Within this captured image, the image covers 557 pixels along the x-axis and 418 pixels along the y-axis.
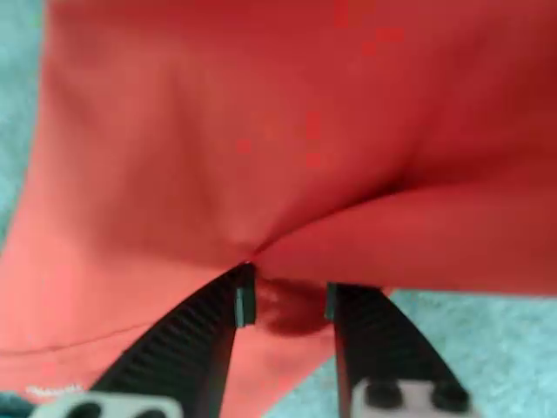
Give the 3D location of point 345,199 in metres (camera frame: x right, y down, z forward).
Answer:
(0.023, -0.003, 0.131)

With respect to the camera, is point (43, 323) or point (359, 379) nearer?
point (359, 379)

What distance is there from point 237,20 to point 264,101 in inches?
0.85

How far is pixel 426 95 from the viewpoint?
0.115 metres

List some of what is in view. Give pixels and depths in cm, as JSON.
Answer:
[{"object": "red shirt", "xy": [261, 131], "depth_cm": 11.5}]

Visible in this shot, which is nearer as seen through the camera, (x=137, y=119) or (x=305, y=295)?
(x=137, y=119)

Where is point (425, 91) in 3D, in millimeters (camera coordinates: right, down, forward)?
(43, -34, 114)

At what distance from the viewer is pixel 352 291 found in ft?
0.391

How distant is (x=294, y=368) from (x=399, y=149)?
100mm

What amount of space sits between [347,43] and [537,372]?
6.99 inches

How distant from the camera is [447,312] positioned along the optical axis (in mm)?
158

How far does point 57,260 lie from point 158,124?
6.1cm

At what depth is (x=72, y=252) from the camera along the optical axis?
13.1cm

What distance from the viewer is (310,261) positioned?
13.1cm

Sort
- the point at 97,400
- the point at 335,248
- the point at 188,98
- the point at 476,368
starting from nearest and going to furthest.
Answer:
the point at 97,400 < the point at 188,98 < the point at 335,248 < the point at 476,368

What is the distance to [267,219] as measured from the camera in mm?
132

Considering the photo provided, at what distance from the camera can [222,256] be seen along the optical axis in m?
0.138

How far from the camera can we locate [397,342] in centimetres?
9.3
